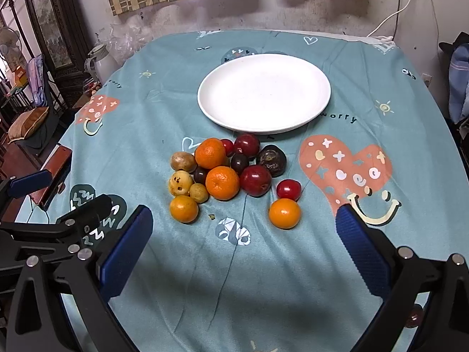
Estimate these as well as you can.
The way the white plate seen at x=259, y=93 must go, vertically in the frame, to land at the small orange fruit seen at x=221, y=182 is down.
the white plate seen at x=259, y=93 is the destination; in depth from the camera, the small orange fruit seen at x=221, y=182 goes farther
